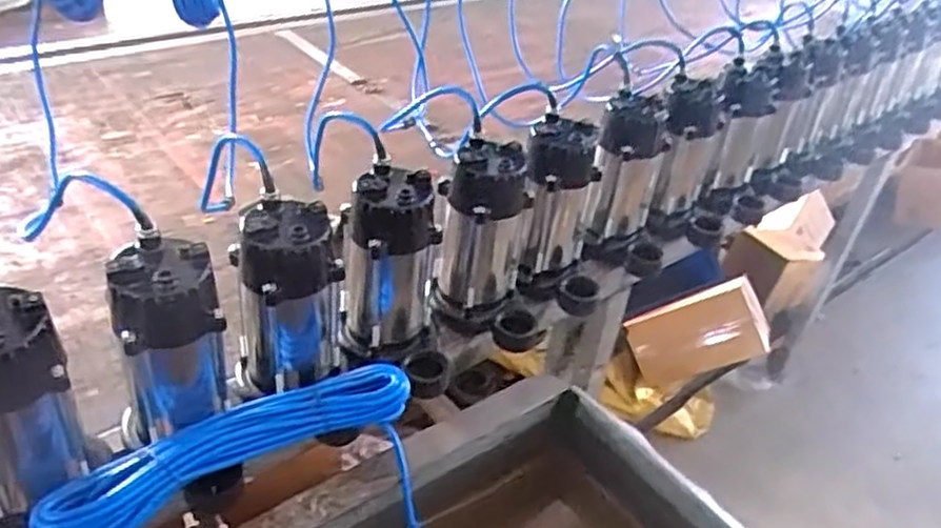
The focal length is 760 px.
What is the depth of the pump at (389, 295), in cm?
84.7
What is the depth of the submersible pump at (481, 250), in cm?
92.8
